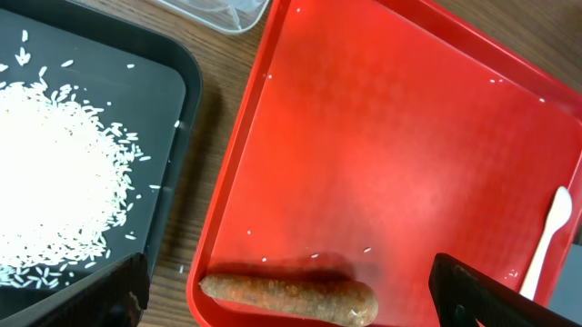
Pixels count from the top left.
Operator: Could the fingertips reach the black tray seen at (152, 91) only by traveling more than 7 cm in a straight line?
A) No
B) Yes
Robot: B
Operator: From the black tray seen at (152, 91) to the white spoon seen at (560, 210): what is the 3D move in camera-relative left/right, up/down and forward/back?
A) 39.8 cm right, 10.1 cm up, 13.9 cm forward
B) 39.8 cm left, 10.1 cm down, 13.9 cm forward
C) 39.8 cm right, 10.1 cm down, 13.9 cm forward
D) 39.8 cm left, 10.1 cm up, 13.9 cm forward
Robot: C
